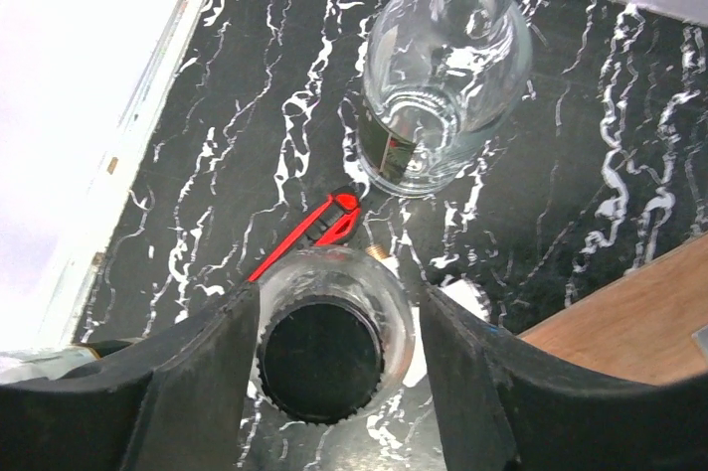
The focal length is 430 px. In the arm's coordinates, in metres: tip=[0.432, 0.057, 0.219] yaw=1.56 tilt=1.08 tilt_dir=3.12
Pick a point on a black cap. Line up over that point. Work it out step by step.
Black cap: at (333, 343)
Spot straight below the gripper: (337, 293)
Offset right in the picture: about -0.001 m
Offset up in the picture: about -0.015 m
Picture right, in the arm's axes = (cos(yaw), sin(yaw)) = (cos(1.56), sin(1.56)) = (0.011, 1.000)
Picture up, in the arm's axes = (-sin(yaw), cos(yaw)) = (-1.000, 0.011)
Move = offset right * picture right + offset up * picture up = -0.001 * (0.011, 1.000) + (-0.015) * (-1.000, 0.011) = (0.015, -0.001) m
New position = tip + move = (0.432, 0.057) + (0.015, -0.001) = (0.447, 0.056) m
Distance to move = sqrt(0.015^2 + (-0.001)^2) = 0.015 m
Lined up before moving (within 0.02 m)? 0.015 < 0.02, so yes
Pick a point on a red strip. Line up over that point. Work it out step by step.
Red strip: at (313, 229)
Spot straight below the gripper: (337, 293)
Offset right in the picture: about -0.016 m
Offset up in the picture: about 0.066 m
Picture right, in the arm's axes = (cos(yaw), sin(yaw)) = (cos(1.56), sin(1.56)) = (0.011, 1.000)
Picture up, in the arm's axes = (-sin(yaw), cos(yaw)) = (-1.000, 0.011)
Move = offset right * picture right + offset up * picture up = -0.016 * (0.011, 1.000) + 0.066 * (-1.000, 0.011) = (-0.066, -0.015) m
New position = tip + move = (0.432, 0.057) + (-0.066, -0.015) = (0.366, 0.042) m
Distance to move = sqrt((-0.066)^2 + (-0.015)^2) = 0.068 m
Lined up before moving (within 0.02 m)? 0.068 >= 0.02, so no
